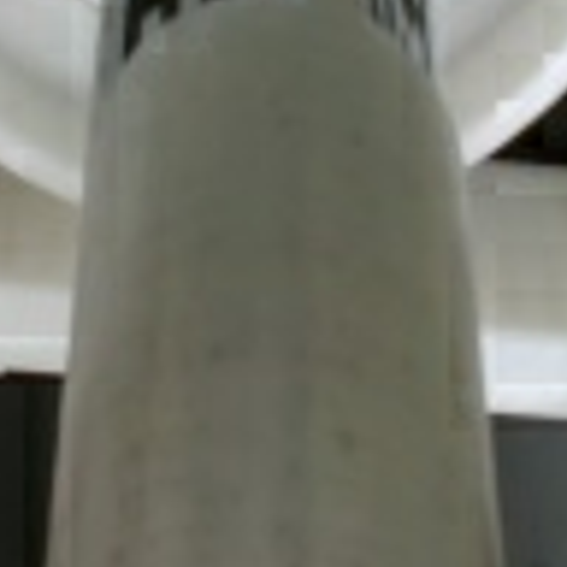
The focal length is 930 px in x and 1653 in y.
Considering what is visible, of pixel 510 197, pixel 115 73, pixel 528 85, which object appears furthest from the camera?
pixel 510 197

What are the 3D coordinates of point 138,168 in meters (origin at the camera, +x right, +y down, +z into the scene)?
(-0.014, -0.006, 0.087)

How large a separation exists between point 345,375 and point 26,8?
0.148m

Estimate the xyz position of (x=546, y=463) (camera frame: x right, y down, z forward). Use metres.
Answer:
(0.082, 0.031, 0.301)

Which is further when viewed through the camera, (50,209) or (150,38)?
(50,209)

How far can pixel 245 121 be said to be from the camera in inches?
3.35

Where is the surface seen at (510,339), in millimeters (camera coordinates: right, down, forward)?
(53, 7, 224)

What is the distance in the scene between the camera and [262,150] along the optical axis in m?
0.084

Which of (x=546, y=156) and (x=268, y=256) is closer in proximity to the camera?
(x=268, y=256)

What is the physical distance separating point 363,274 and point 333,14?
0.016 meters

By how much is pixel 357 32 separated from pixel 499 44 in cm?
12.5

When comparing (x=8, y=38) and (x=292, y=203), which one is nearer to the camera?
(x=292, y=203)

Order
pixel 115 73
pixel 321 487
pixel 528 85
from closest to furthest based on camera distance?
pixel 321 487 < pixel 115 73 < pixel 528 85

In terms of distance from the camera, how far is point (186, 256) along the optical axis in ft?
0.267

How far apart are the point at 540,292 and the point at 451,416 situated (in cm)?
15.0

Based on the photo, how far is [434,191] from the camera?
9.1 centimetres

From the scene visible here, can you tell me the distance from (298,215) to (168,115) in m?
0.015

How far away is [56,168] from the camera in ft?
0.697

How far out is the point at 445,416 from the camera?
8.3 centimetres

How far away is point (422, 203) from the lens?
3.51 inches

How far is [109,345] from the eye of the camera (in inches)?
3.25

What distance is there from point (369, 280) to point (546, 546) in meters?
0.261

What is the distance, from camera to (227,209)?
0.082 metres
